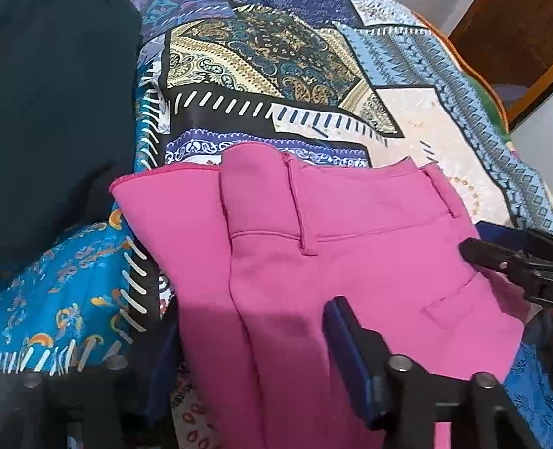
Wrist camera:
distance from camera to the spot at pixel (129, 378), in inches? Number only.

2.7

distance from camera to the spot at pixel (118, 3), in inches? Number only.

8.4

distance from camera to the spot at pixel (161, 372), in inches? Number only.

3.0

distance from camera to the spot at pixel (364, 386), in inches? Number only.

2.8

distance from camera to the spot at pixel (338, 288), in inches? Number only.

5.5

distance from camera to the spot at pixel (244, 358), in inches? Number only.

4.3

